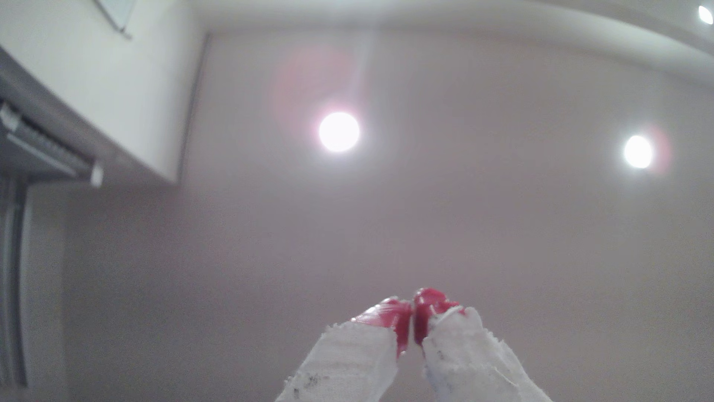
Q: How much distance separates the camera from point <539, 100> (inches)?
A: 36.2 in
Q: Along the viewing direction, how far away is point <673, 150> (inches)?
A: 35.6 in
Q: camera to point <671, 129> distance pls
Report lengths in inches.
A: 36.0 in
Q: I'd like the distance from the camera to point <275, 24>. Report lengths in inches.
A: 36.8 in
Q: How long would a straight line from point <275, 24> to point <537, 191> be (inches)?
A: 26.4 in
